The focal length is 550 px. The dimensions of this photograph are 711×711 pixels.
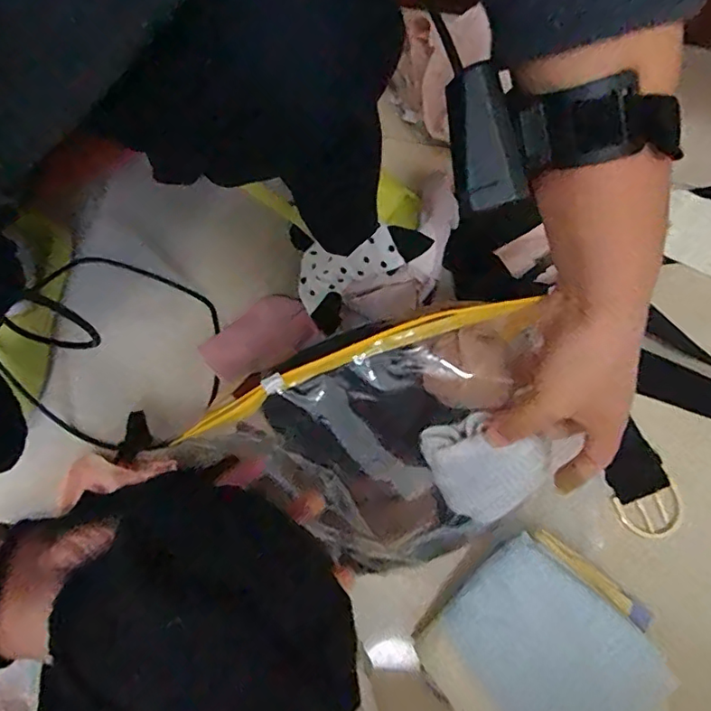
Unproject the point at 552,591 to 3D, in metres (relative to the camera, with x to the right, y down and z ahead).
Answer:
(0.158, 0.188, 0.459)

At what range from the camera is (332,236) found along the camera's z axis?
451mm

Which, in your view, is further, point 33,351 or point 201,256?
point 201,256

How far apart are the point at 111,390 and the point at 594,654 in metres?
0.482

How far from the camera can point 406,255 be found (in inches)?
20.38

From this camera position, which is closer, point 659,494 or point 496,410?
point 496,410

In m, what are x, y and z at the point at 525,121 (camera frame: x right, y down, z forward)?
(0.082, -0.113, 0.262)

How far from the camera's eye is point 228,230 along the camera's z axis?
58.7 cm

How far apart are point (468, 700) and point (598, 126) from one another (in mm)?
438

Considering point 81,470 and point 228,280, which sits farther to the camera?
point 228,280

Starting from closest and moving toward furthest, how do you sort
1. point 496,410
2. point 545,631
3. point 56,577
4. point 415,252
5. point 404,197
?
point 56,577 → point 496,410 → point 545,631 → point 415,252 → point 404,197

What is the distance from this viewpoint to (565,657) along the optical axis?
45.1 cm

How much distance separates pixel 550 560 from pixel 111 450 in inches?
16.06

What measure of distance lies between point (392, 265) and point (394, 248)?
16mm

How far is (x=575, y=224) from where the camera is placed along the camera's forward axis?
0.274m

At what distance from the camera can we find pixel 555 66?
24.8 centimetres

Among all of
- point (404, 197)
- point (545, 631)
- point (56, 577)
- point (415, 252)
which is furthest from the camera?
point (404, 197)

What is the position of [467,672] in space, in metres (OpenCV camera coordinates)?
(0.090, 0.255, 0.466)

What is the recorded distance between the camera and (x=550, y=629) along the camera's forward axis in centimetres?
45.6

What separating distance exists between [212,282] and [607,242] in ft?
1.379

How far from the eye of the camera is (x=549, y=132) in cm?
25.9

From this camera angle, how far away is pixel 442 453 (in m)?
0.362

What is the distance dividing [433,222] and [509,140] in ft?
0.938
